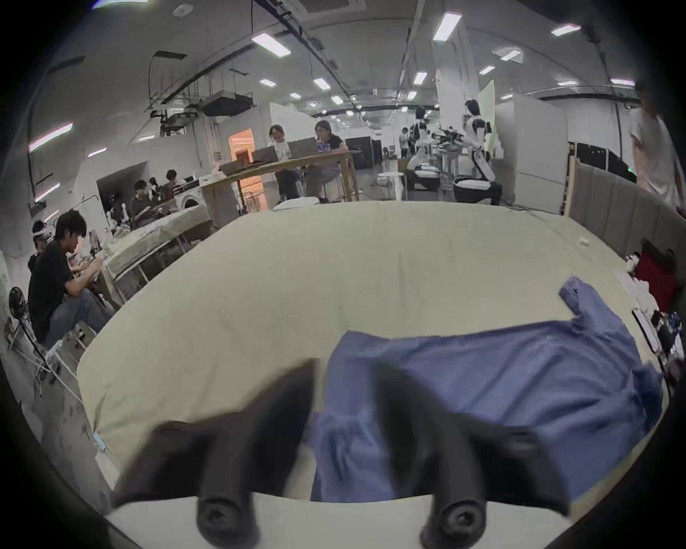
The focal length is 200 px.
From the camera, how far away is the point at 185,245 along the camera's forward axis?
5.237 ft

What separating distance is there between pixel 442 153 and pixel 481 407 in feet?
13.204

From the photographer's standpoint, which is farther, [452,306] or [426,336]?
[452,306]

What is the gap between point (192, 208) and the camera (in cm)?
149.0

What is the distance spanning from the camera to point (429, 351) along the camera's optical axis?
0.650ft

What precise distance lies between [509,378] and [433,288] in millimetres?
219

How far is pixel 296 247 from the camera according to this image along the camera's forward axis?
0.592m

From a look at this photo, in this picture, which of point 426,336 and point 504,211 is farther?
point 504,211

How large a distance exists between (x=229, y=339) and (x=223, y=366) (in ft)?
0.185

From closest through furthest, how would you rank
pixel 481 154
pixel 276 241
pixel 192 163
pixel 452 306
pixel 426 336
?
pixel 426 336
pixel 452 306
pixel 276 241
pixel 481 154
pixel 192 163

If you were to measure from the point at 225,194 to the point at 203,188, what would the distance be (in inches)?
15.84

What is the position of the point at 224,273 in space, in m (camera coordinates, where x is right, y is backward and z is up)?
(-0.339, -0.515, 0.003)

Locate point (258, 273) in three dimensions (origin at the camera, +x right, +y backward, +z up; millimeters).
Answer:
(-217, -489, 4)

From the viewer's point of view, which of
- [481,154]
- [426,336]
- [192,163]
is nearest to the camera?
[426,336]

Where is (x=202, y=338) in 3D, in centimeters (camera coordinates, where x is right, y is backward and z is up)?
(-26.8, -31.2, -12.0)

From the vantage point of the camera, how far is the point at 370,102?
6.026 metres

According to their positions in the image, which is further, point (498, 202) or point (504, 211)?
point (498, 202)

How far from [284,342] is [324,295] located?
0.125 meters

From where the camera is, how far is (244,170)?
169.1cm

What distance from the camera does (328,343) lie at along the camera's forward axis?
291 millimetres

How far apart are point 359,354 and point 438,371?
0.364 feet

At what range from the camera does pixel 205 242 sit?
2.699 ft

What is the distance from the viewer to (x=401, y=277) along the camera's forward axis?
404 mm
